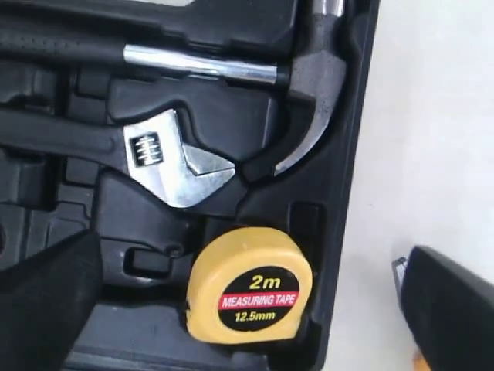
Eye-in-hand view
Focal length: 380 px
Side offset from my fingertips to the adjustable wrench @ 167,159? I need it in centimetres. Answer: left 4.1 centimetres
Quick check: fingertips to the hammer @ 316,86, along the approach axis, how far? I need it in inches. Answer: approx. 3.8 inches
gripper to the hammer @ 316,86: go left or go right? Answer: right
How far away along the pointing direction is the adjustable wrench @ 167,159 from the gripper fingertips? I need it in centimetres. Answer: approx. 8.4 centimetres
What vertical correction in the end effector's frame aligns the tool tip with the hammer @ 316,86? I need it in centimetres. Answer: up 4.6 centimetres
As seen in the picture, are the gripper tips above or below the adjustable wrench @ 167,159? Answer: below
